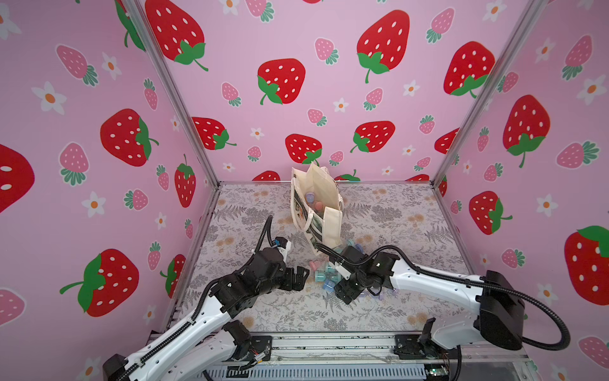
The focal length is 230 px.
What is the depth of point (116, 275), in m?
0.633
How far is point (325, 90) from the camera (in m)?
0.911
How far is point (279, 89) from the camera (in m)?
0.907
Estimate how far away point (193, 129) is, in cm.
100.5
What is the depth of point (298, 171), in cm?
92.0
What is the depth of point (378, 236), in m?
1.032
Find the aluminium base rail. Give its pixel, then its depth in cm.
(401, 355), 73.7 cm
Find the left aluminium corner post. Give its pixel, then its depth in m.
(162, 64), 0.799 m
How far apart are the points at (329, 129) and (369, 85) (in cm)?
23.6
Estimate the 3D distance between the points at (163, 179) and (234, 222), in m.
0.344
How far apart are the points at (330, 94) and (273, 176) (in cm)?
52.1
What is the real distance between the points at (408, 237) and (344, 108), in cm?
62.5
